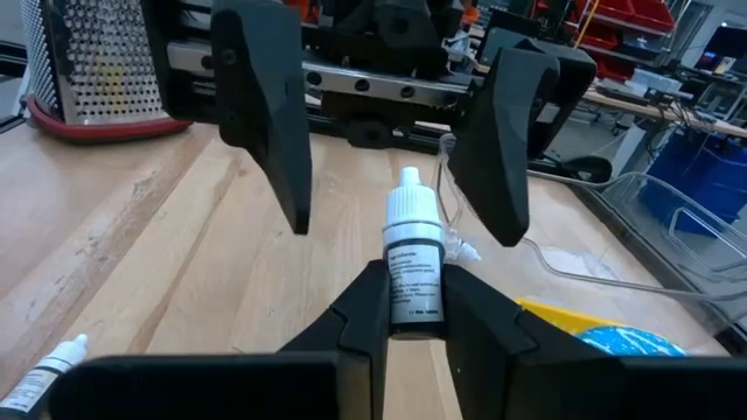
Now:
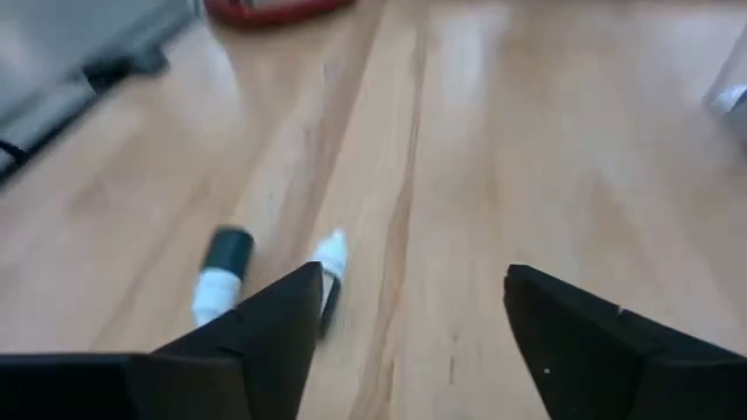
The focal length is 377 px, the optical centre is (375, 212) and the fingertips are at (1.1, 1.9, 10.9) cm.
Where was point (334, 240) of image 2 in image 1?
[76, 341]
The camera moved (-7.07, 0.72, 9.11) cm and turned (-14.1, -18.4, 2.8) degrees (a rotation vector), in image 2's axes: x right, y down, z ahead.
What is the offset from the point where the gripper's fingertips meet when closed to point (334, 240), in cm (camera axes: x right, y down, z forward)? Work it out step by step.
Match in image 1: (76, 341)
Lens distortion: small
Corrected for the turn = (76, 341) rotated by (14.1, 18.4, -2.8) degrees = (250, 240)
Shift in x = 250 - 334 = -84 px
Pixels from centre = 250 - 375 = -125 px
Depth = (focal length * move right - pixels from centre * move ahead) / shift = (377 * (-7.07) - (-125) * 9.11) / (-84) = (-2665.39 - (-1138.75)) / (-84) = -1526.64 / (-84) = 18.2 cm
Right of the camera = (x - centre x) * depth / focal length = (334 - 375) * 18.2 / 377 = -2.0 cm
Down from the camera = (y - centre y) * depth / focal length = (240 - 212) * 18.2 / 377 = 1.4 cm
Offset = (right, down, depth) - fingertips = (-2.0, 1.4, 18.2) - (1.1, 1.9, 10.9) = (-3.1, -0.5, 7.3) cm
If I closed now, would that point be between the fingertips? no
